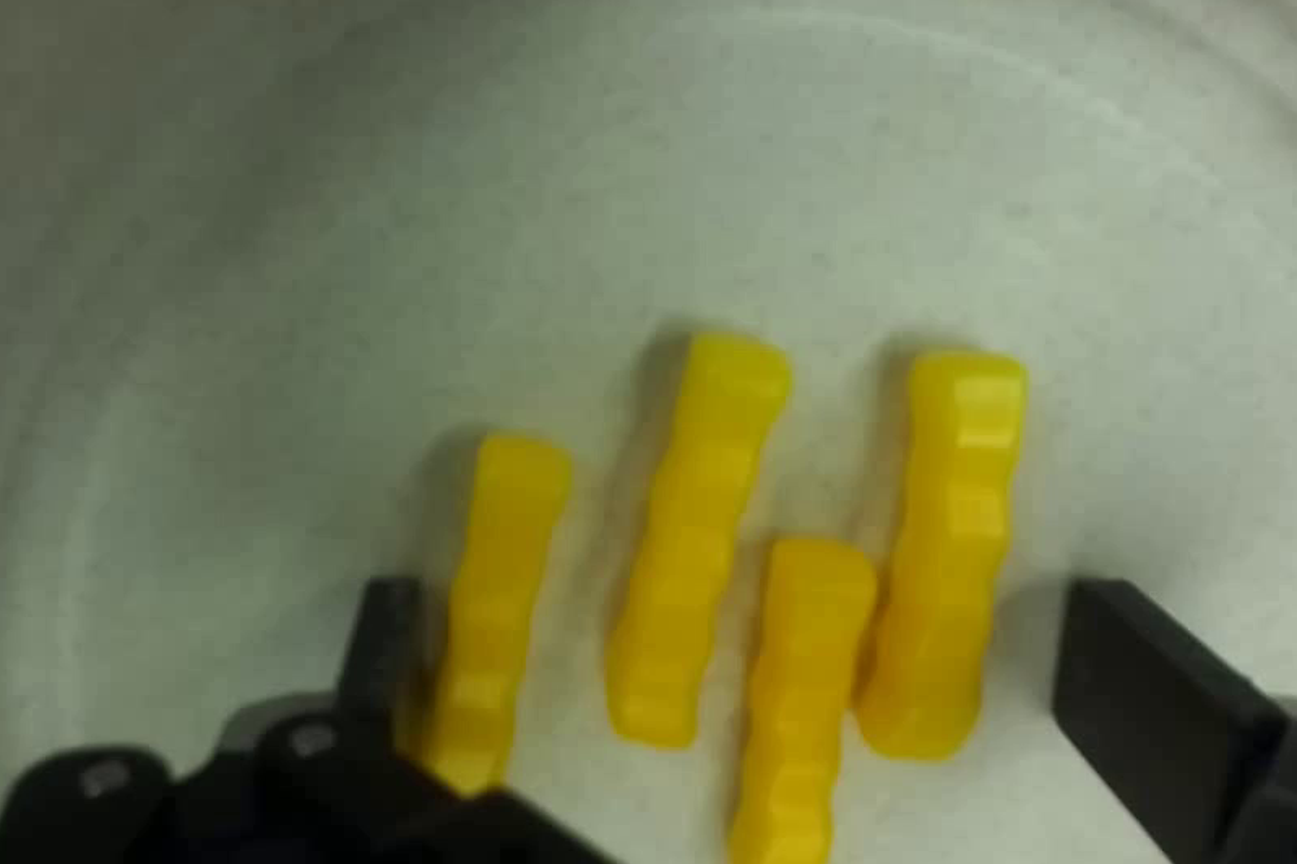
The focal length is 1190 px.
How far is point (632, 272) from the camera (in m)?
0.150
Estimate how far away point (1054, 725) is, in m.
0.163
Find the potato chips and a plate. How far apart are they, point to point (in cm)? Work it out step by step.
Potato chips: at (698, 527), depth ≈ 15.4 cm
Plate: at (239, 202), depth ≈ 14.4 cm
Offset across the image ≈ 7.0 cm
Depth offset = 15.4 − 14.4 = 1.0 cm
Total distance = √(offset across the image² + depth offset²) = √(7.0² + 1.0²) = 7.1 cm
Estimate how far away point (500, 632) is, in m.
0.156
